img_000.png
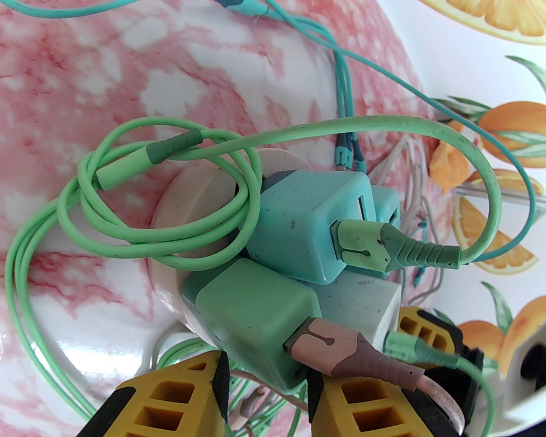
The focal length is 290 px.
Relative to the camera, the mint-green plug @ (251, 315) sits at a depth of 77 millimetres.
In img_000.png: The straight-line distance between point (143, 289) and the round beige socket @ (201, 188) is 57 millimetres.
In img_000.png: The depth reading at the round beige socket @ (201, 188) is 103 millimetres.
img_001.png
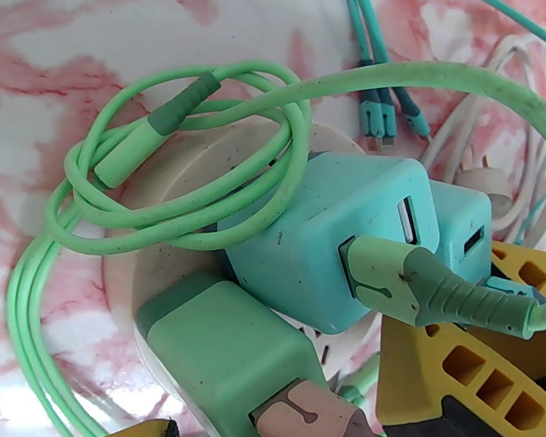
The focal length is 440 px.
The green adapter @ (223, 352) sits 83 millimetres from the camera.
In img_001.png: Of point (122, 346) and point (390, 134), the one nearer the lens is point (122, 346).
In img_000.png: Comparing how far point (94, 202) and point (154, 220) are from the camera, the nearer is point (94, 202).
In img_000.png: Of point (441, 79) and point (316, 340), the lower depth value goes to point (316, 340).
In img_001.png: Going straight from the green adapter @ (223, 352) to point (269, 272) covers 19 millimetres.
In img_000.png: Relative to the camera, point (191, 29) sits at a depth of 114 millimetres.
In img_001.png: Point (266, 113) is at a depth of 100 millimetres.
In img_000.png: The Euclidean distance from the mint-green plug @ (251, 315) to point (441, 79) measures 503 millimetres.
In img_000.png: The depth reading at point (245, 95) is 145 millimetres.
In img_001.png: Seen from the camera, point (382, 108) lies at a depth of 178 millimetres.
